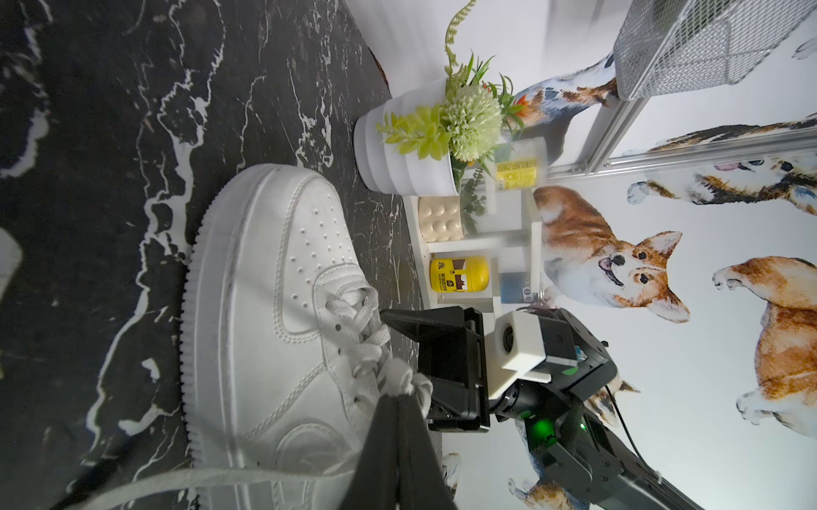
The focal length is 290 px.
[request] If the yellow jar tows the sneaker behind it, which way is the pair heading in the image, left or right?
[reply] right
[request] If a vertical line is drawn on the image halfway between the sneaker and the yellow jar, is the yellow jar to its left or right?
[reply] right
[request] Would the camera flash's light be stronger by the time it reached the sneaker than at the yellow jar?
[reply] yes
